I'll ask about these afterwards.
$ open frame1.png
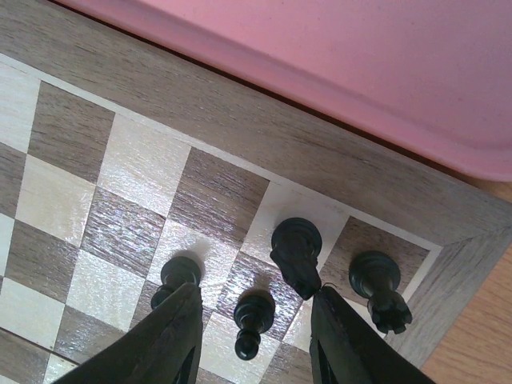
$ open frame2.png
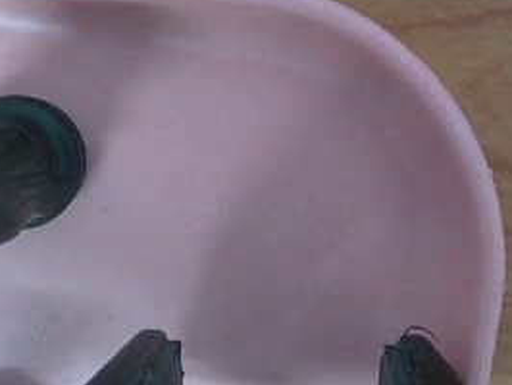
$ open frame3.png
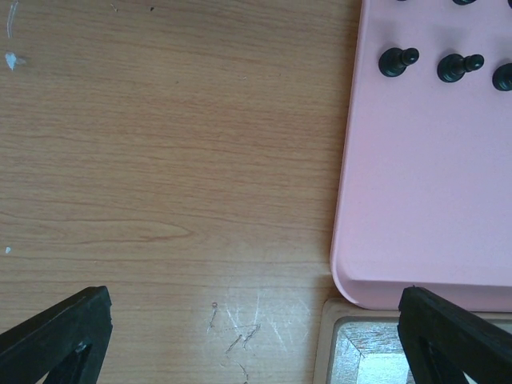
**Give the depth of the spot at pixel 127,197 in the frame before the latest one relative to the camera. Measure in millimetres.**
Around 104 millimeters

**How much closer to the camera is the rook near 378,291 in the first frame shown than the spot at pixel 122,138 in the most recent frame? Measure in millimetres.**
81 millimeters

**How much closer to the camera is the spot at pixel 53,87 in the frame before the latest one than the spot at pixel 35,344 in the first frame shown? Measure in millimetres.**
43 millimeters

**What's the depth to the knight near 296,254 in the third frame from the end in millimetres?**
Around 98 millimeters

